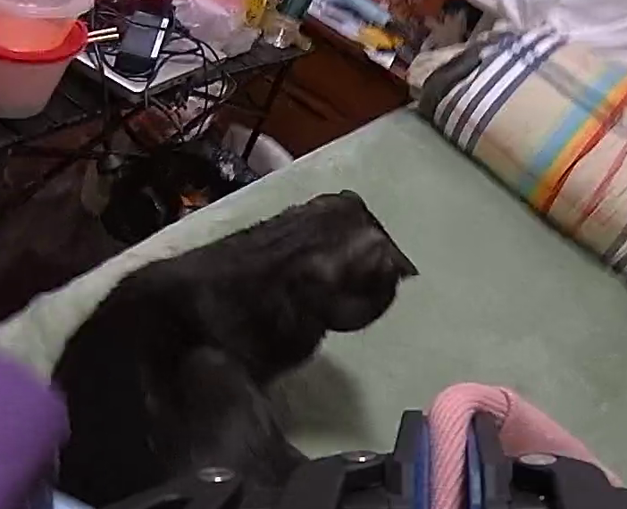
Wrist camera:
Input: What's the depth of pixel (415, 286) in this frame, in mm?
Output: 799 millimetres
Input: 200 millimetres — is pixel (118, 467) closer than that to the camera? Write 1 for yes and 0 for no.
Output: 0
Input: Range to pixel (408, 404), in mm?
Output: 622 millimetres
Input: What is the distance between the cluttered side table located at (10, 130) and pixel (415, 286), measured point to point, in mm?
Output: 503 millimetres
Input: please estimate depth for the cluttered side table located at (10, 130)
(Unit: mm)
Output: 650 millimetres
